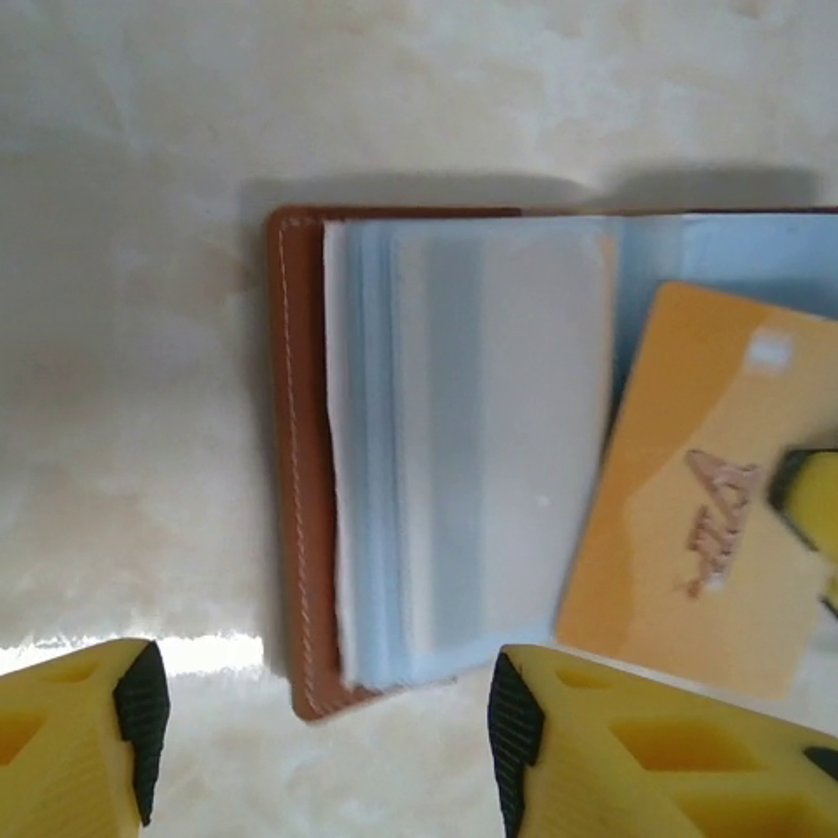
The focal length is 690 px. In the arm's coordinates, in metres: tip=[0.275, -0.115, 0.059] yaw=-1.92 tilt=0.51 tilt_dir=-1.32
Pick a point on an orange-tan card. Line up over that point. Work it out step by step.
Orange-tan card: pixel (695, 585)
Spot straight below the gripper: (223, 554)
Offset right in the image ≈ 0.100 m
Offset up in the image ≈ -0.012 m
Image right, in the arm's axes = (cos(yaw), sin(yaw)) = (cos(-1.92), sin(-1.92)) = (-0.342, -0.940)
Image up, in the arm's axes = (-sin(yaw), cos(yaw)) = (0.940, -0.342)
Move = offset right * image right + offset up * image up = 0.100 * (-0.342, -0.940) + (-0.012) * (0.940, -0.342) = (-0.045, -0.090) m
Target = tip + move = (0.275, -0.115) + (-0.045, -0.090) = (0.230, -0.205) m
Length of the move = sqrt((-0.045)^2 + (-0.090)^2) = 0.101 m
Lined up to begin with (within 0.02 m)? 0.101 >= 0.02, so no
